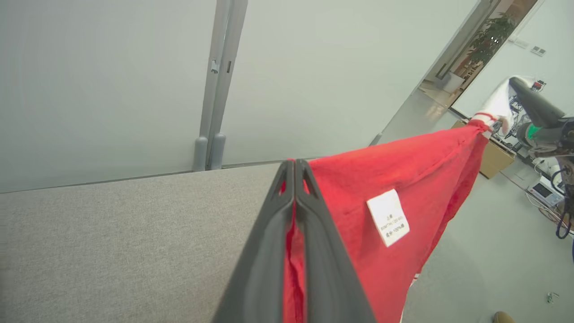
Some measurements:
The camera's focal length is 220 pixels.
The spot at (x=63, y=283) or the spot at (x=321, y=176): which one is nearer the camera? the spot at (x=321, y=176)
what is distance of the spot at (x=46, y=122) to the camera 49.2 centimetres
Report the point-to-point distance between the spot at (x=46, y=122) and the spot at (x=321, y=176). 70.4 centimetres
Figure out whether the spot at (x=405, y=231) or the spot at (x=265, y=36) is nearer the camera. the spot at (x=405, y=231)
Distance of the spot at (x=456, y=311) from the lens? 43.8 centimetres
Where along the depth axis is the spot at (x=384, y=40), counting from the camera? 81.8 centimetres
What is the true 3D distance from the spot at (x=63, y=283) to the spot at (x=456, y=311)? 68.0 centimetres
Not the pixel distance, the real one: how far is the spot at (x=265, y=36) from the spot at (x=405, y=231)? 61.7 centimetres
